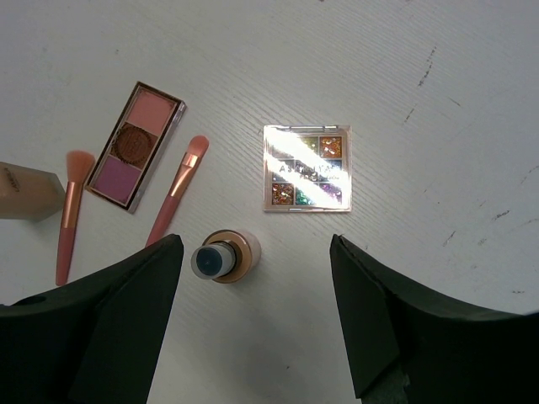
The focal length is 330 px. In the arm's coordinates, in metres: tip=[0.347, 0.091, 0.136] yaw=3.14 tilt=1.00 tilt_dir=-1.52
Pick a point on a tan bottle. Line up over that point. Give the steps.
Tan bottle: pixel (32, 194)
Where the gripper would land: (274, 244)
Offset right in the picture: about -0.186 m
Offset up in the picture: about 0.036 m
Picture right, in the arm's axes = (cos(yaw), sin(yaw)) = (cos(3.14), sin(3.14)) = (-1.000, 0.002)
Picture up, in the arm's axes = (-sin(yaw), cos(yaw)) = (-0.002, -1.000)
Move = offset right * picture right + offset up * picture up = -0.186 * (-1.000, 0.002) + 0.036 * (-0.002, -1.000) = (0.186, -0.036) m
Goal = tip + move = (0.347, 0.091) + (0.186, -0.036) = (0.533, 0.055) m
Length of the move = sqrt(0.186^2 + (-0.036)^2) = 0.189 m
Lined up already (within 0.02 m)? 0.189 >= 0.02, so no
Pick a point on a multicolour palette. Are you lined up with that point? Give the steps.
Multicolour palette: pixel (307, 178)
Where the gripper would land: (274, 244)
Offset right in the picture: about 0.028 m
Offset up in the picture: about 0.053 m
Picture right, in the arm's axes = (cos(yaw), sin(yaw)) = (cos(3.14), sin(3.14)) = (-1.000, 0.002)
Picture up, in the arm's axes = (-sin(yaw), cos(yaw)) = (-0.002, -1.000)
Move = offset right * picture right + offset up * picture up = 0.028 * (-1.000, 0.002) + 0.053 * (-0.002, -1.000) = (-0.028, -0.053) m
Goal = tip + move = (0.347, 0.091) + (-0.028, -0.053) = (0.319, 0.038) m
Length of the move = sqrt((-0.028)^2 + (-0.053)^2) = 0.060 m
Lined up (within 0.02 m)? 0.060 >= 0.02, so no
